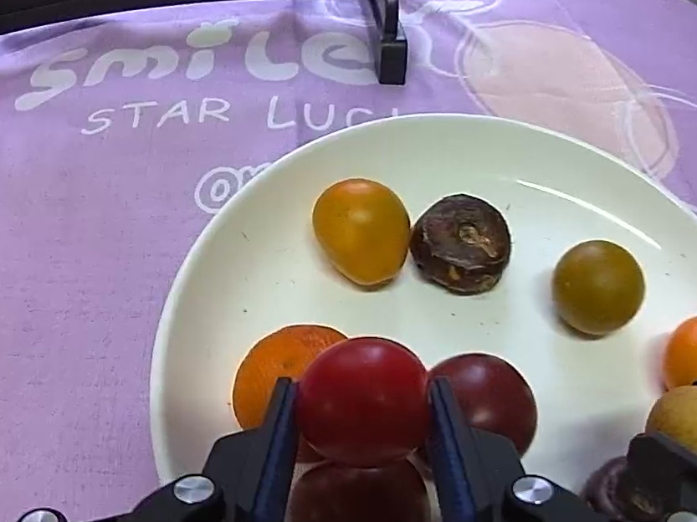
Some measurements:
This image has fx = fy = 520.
Planning a pinch grasp: is the dark wrinkled fruit at (458, 243) narrower than the 6.5 centimetres finger gap?
Options: Yes | No
Yes
Report the depth value at the dark wrinkled fruit at (458, 243).
Options: 40.0 centimetres | 10.3 centimetres | 79.0 centimetres | 20.3 centimetres
20.3 centimetres
